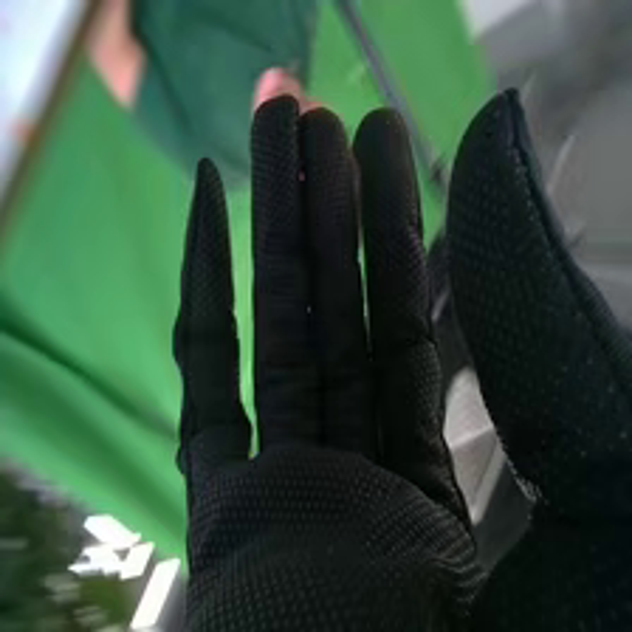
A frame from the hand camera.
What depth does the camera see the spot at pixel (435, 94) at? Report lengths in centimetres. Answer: Estimated at 149.9 cm.
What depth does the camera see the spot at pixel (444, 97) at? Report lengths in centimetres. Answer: Estimated at 152.0 cm.
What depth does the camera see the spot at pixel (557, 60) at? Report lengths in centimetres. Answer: Estimated at 334.7 cm.
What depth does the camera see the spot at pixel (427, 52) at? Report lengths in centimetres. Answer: Estimated at 146.6 cm.
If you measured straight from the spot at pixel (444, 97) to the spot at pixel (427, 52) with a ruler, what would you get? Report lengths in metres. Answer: 0.149 m or so.
